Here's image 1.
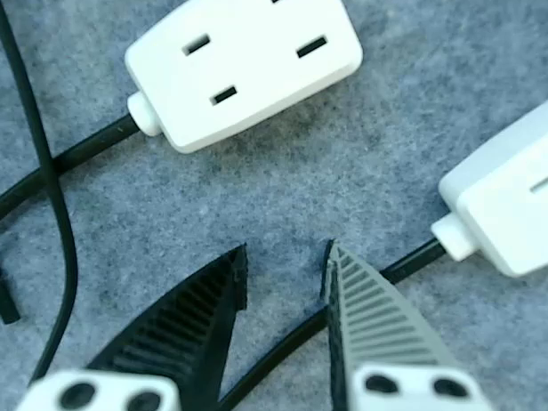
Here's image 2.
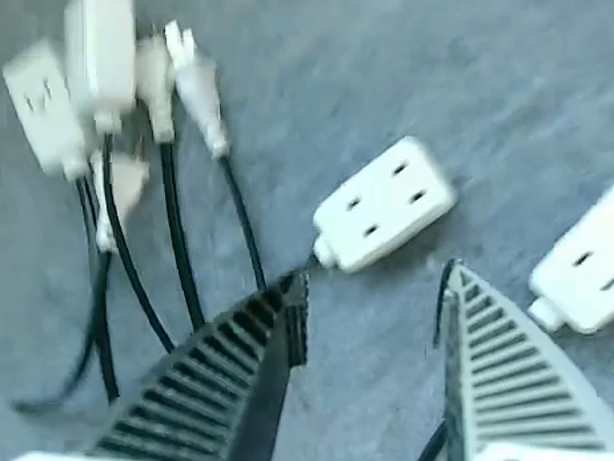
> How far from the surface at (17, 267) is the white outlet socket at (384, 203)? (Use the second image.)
0.199 meters
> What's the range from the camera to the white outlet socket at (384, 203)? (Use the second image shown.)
0.223 meters
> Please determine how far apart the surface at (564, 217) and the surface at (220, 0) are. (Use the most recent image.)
0.178 meters
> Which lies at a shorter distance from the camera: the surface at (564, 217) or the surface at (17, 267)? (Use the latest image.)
The surface at (564, 217)
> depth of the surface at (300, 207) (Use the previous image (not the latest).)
0.145 meters
